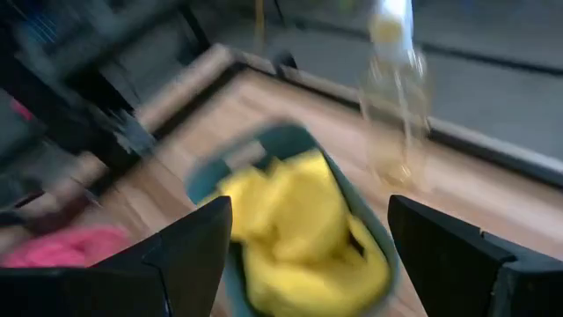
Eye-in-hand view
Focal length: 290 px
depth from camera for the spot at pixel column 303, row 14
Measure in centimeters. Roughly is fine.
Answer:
Approx. 270cm
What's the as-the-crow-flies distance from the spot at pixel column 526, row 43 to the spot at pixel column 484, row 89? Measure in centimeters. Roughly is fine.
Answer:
Approx. 46cm
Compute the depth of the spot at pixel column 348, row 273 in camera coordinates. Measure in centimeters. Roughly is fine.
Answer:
Approx. 32cm
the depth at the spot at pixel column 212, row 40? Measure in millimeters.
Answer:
Approx. 2950mm
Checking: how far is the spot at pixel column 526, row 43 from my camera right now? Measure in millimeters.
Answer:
Approx. 1693mm
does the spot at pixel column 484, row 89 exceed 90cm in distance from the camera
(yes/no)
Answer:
Yes
